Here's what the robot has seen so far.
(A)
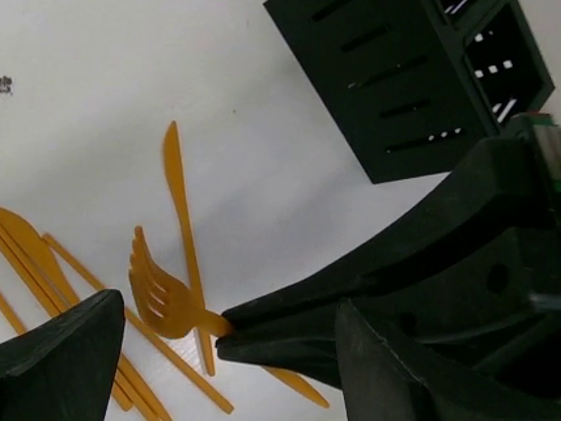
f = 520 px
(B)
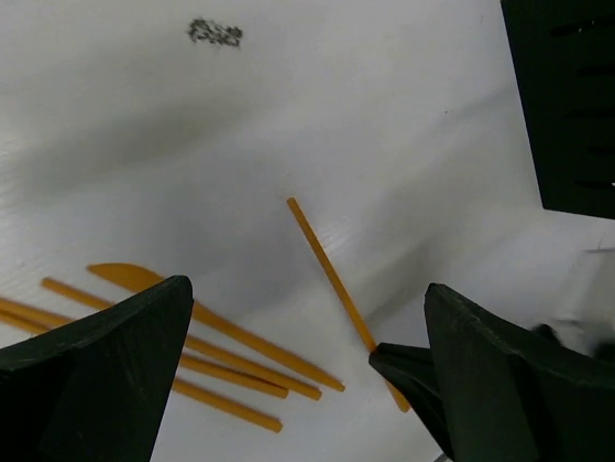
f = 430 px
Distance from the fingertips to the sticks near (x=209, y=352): 0.135 m.
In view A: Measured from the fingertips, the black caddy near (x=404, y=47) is 0.288 m away.
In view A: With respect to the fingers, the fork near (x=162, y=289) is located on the left.
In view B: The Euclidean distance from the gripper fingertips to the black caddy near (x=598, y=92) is 0.283 m.
